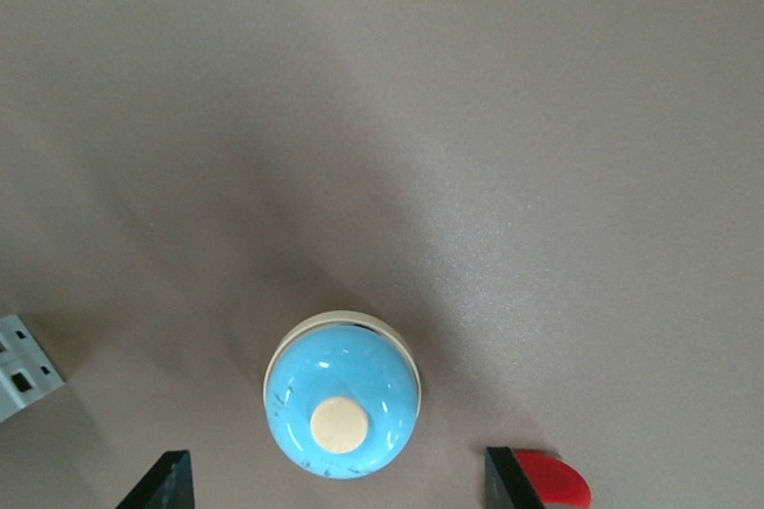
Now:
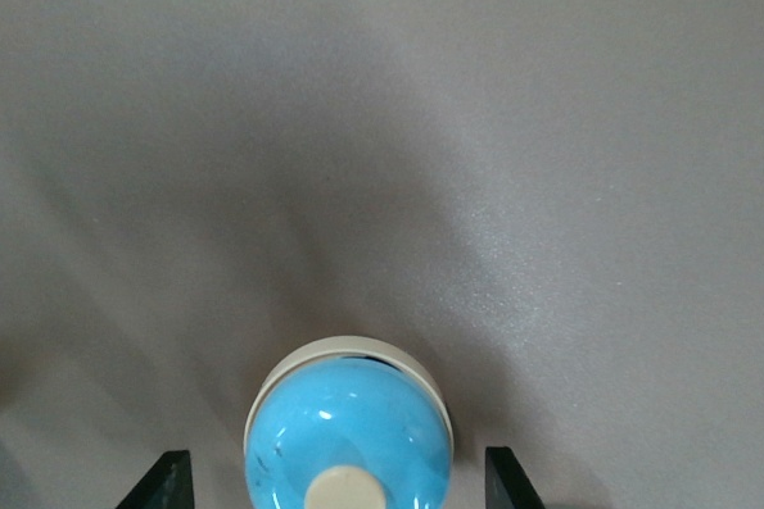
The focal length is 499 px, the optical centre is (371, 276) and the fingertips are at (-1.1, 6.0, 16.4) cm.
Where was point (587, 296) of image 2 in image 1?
[522, 280]
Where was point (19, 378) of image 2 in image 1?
[90, 344]
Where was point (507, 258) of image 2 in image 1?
[461, 251]
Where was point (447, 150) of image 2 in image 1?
[415, 170]
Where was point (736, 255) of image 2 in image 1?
[635, 248]
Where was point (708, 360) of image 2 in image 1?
[616, 329]
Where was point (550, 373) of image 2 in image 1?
[495, 339]
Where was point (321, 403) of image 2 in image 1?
[322, 357]
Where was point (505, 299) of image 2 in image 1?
[460, 282]
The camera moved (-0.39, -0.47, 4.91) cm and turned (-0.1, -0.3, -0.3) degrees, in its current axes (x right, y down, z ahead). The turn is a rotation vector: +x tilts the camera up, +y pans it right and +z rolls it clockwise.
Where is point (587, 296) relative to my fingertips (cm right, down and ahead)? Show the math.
Same point in image 1: (522, 280)
Lens distortion: small
With the camera's turn undone = (522, 280) rotated by (0.1, 0.3, 0.3) degrees = (525, 280)
Disparity in x = 525 − 587 = -62 px
Pixels from centre = 525 − 371 = 154 px
Depth = (focal length × move right − pixels from centre × move ahead) / disparity = (499 × (-0.39) − 154 × 4.91) / (-62) = (-194.61 − 756.14) / (-62) = -950.75 / (-62) = 15.3 cm
Right of the camera = (x − centre x) × depth / focal length = (587 − 371) × 15.3 / 499 = 6.6 cm
Down from the camera = (y − centre y) × depth / focal length = (296 − 276) × 15.3 / 499 = 0.6 cm
Offset = (right, down, depth) − fingertips = (6.6, 0.6, 15.3) − (-1.1, 6.0, 16.4) = (7.7, -5.4, -1.1) cm
If I closed now, would that point be between the fingertips? no
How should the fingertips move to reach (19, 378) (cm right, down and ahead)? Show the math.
Same point in image 1: (90, 344)
Lens distortion: small
With the camera's turn undone = (90, 344) rotated by (0.1, 0.3, 0.3) degrees = (93, 341)
Disparity in x = 93 − 19 = 74 px
Pixels from centre = 93 − 371 = -278 px
Depth = (focal length × move right − pixels from centre × move ahead) / disparity = (499 × (-0.39) − (-278) × 4.91) / 74 = (-194.61 − (-1364.98)) / 74 = 1170.37 / 74 = 15.8 cm
Right of the camera ≈ -11.3 cm
Down from the camera ≈ 3.3 cm
Offset = (right, down, depth) − fingertips = (-11.3, 3.3, 15.8) − (-1.1, 6.0, 16.4) = (-10.2, -2.7, -0.6) cm
If I closed now, would that point be between the fingertips? no
